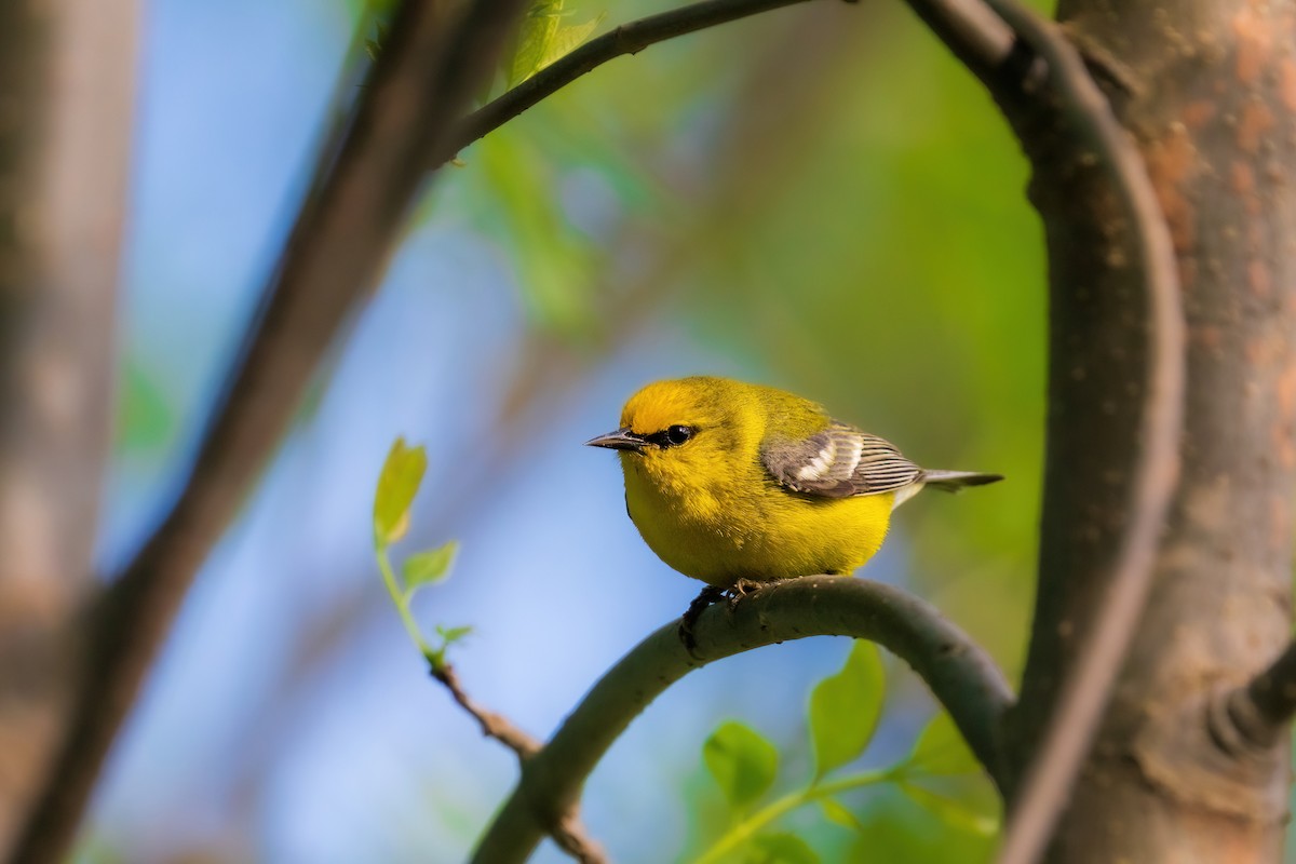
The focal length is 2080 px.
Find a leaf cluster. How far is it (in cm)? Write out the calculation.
Pixel: (415, 563)
Opposite edges: (396, 437), (433, 671)
Apparent size = sqrt((433 - 396)^2 + (671 - 437)^2) = 237 px
True size: about 6.2 cm
Depth = focal length * true size / apparent size = 2080 * 6.2 / 237 = 54.4 cm
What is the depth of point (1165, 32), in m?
0.470
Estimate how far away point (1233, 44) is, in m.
0.469
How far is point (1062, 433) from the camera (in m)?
0.457
